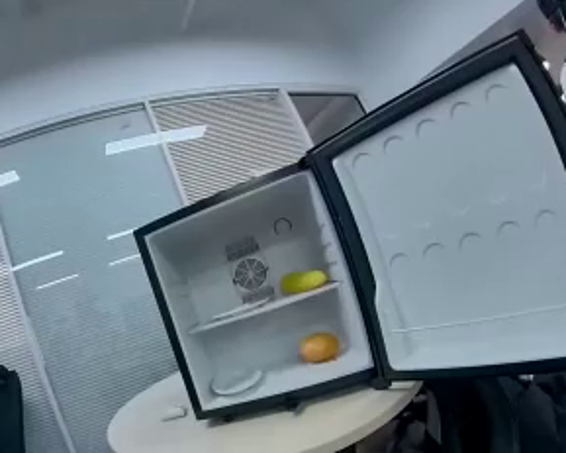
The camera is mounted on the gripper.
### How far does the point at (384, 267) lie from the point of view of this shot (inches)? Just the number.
21.9

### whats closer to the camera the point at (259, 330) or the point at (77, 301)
point at (259, 330)

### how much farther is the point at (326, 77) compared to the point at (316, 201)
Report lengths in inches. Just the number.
90.0

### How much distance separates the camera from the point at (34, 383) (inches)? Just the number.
38.1

